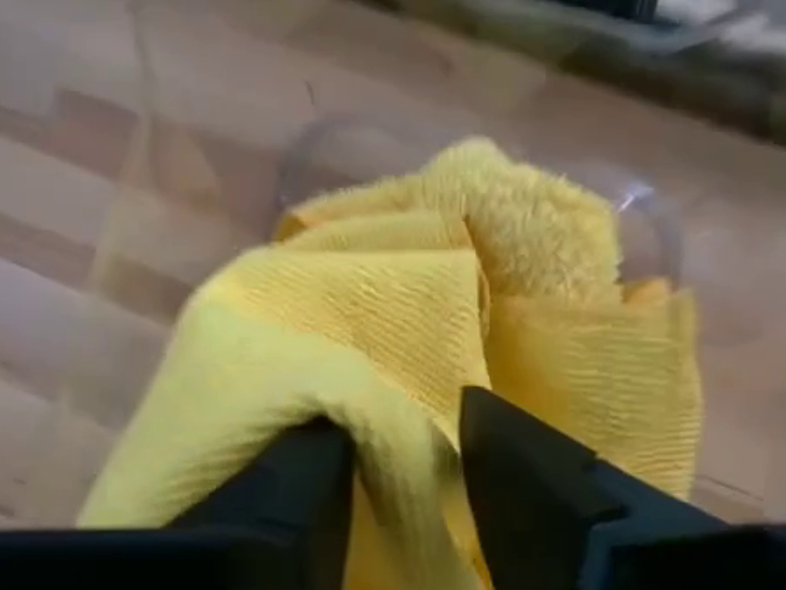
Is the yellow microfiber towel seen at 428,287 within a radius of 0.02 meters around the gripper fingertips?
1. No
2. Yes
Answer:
1. No
